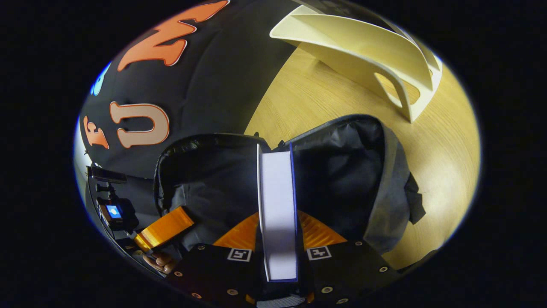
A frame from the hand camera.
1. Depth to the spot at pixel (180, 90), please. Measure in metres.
From the viewpoint of this photo, the spot at pixel (180, 90) is 0.350 m away.
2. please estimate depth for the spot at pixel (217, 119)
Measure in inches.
Relative to the camera, the spot at pixel (217, 119) sits at a depth of 21.7 in.
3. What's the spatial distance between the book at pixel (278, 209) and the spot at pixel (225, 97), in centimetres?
The Euclidean distance from the book at pixel (278, 209) to the spot at pixel (225, 97) measures 51.9 cm.
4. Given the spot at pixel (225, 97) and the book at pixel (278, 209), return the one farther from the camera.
Comparing the spot at pixel (225, 97) with the book at pixel (278, 209), the object at greater depth is the spot at pixel (225, 97).
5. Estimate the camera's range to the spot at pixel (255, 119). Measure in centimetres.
The camera is separated from the spot at pixel (255, 119) by 59.8 cm.
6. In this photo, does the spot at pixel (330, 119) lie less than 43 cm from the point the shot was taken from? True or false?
true
